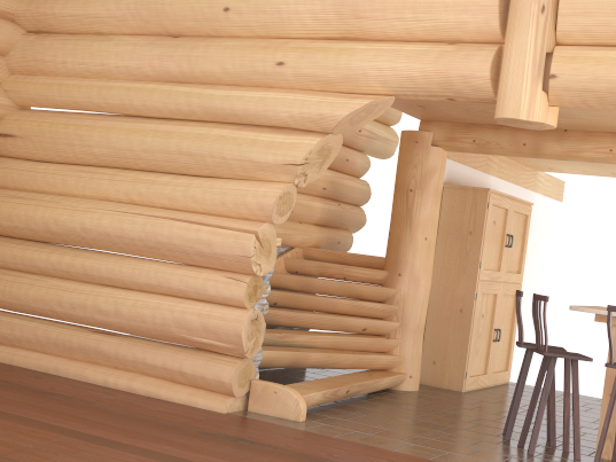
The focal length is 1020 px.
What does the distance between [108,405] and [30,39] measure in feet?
12.6

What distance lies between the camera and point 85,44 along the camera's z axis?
9.52 metres

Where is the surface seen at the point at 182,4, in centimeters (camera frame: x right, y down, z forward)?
(-110, -200, 899)

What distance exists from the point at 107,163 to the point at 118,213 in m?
0.62

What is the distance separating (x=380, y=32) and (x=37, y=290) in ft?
13.2

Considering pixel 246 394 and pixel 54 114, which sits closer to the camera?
pixel 246 394

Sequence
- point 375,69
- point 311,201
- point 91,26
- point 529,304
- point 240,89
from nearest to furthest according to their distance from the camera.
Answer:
point 375,69 < point 240,89 < point 91,26 < point 311,201 < point 529,304

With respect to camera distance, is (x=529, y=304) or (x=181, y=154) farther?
(x=529, y=304)

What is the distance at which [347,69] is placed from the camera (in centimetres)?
819

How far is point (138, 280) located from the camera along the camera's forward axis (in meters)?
9.03

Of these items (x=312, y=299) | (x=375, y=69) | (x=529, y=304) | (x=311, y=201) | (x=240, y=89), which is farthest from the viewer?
(x=529, y=304)

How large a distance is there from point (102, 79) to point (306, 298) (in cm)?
326

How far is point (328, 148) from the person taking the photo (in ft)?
28.2

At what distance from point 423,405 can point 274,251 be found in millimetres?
2725

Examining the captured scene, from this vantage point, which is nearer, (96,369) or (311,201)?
(96,369)

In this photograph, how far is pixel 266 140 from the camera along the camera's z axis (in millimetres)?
8623

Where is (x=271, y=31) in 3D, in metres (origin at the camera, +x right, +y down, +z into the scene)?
(-0.31, -1.70, 8.67)

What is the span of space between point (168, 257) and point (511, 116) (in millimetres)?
3295

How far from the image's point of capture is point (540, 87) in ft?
24.4

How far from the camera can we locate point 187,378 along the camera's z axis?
871 cm

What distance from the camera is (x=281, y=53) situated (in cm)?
849

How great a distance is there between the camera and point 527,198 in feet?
50.2

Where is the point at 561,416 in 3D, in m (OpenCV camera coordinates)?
(2.72, 1.99, 10.88)
